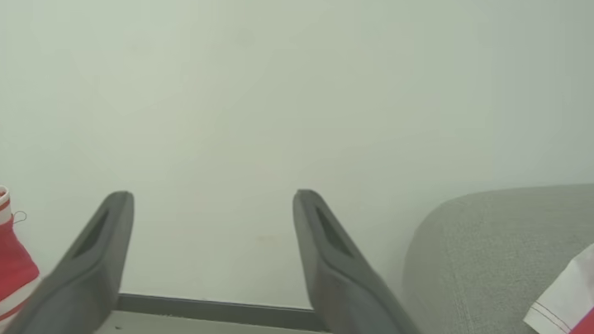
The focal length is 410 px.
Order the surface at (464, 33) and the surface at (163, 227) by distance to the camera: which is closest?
The surface at (464, 33)
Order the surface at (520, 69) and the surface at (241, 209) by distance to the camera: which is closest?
The surface at (520, 69)
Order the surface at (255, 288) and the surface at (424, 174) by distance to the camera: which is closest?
The surface at (424, 174)
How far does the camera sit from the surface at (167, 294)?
Approximately 34.6 inches
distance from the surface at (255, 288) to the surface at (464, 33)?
Approximately 22.6 inches
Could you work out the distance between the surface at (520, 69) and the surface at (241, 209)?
Approximately 18.4 inches
